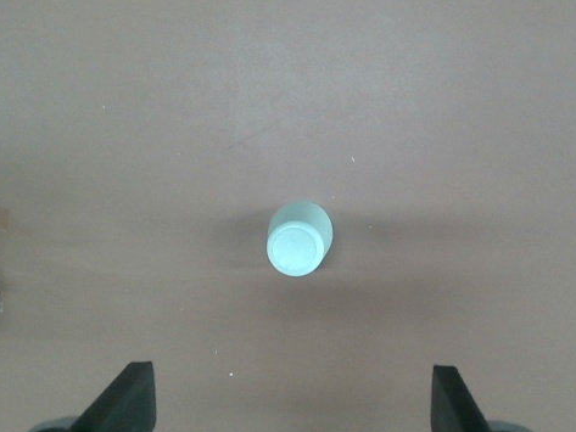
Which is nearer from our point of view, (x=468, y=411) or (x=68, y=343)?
(x=468, y=411)

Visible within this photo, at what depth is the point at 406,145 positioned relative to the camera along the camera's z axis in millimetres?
521

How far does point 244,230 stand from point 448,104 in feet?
0.896

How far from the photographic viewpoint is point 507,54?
19.47 inches

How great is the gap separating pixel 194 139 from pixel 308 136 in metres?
0.130

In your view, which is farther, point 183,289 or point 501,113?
point 183,289

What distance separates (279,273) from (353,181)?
0.452 ft

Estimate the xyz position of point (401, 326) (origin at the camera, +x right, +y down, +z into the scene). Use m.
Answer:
(0.135, 0.132, 0.555)

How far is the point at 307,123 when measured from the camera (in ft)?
1.731

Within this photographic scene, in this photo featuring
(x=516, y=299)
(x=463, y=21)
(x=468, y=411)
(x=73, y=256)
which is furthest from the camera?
(x=73, y=256)

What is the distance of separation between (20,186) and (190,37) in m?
0.264

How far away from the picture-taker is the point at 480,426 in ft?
0.368

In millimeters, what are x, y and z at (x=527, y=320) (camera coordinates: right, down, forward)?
(286, 125, 540)

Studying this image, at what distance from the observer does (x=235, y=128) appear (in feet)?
1.759

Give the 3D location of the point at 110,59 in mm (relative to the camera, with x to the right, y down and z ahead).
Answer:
(-197, -175, 537)

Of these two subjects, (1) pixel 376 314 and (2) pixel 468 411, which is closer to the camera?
(2) pixel 468 411

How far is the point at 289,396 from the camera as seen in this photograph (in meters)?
0.582

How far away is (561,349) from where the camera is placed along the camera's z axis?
21.31 inches

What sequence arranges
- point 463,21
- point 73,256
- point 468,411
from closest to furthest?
point 468,411
point 463,21
point 73,256

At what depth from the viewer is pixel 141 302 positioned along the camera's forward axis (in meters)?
0.580

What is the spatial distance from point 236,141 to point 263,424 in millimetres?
347

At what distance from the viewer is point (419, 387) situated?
56.5cm

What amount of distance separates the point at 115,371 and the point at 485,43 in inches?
22.85
